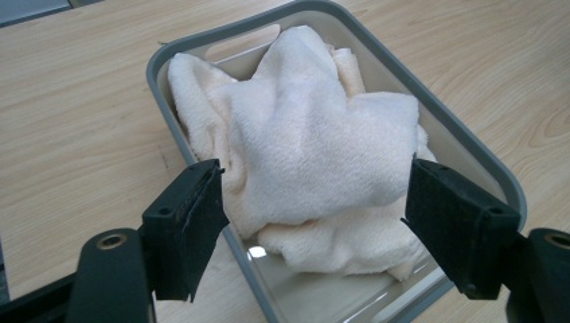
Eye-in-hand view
<question>Estimate depth: the surface at (276, 281).</question>
<answer>24.5 centimeters</answer>
<question>How far off is the surface at (242, 86) from whoever took this picture?</question>
<answer>24.9 centimeters</answer>
<question>How much further from the camera does the surface at (485, 66) appear to be than the surface at (409, 90)?</question>
<answer>13.5 centimeters</answer>
<question>Straight-line distance, the surface at (276, 281) to the surface at (485, 66)?</question>
<answer>38.3 centimeters</answer>
<question>Depth to the surface at (35, 172), please.</question>
<answer>28.1 centimeters</answer>
<question>How far away from the viewer does the surface at (277, 202) sit?</question>
<answer>19.2 centimeters</answer>
<question>Kindly provide the distance between the surface at (409, 90) and the surface at (277, 202).</question>
<answer>15.3 centimeters</answer>
<question>Estimate the distance that separates the surface at (35, 172) and the surface at (57, 123).</question>
<answer>5.9 centimeters</answer>
